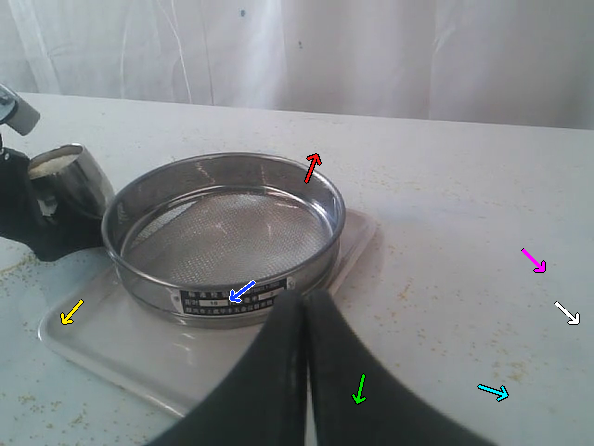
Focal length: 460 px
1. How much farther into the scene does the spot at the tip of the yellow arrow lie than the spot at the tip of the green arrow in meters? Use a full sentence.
Relative to the camera, the spot at the tip of the yellow arrow is deeper than the spot at the tip of the green arrow by 0.300 m.
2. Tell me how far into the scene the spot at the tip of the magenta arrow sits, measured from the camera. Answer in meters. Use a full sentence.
The range from the camera to the spot at the tip of the magenta arrow is 0.393 m.
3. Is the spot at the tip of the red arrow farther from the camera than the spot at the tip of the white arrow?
Yes.
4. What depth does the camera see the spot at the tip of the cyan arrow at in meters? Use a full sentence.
The image puts the spot at the tip of the cyan arrow at a depth of 0.295 m.
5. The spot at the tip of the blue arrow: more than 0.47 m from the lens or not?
No.
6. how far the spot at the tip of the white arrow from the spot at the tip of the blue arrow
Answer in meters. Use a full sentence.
A straight line from the spot at the tip of the white arrow to the spot at the tip of the blue arrow would be 0.256 m long.
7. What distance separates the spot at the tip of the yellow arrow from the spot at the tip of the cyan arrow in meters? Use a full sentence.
A string stretched from the spot at the tip of the yellow arrow to the spot at the tip of the cyan arrow would measure 0.329 m.
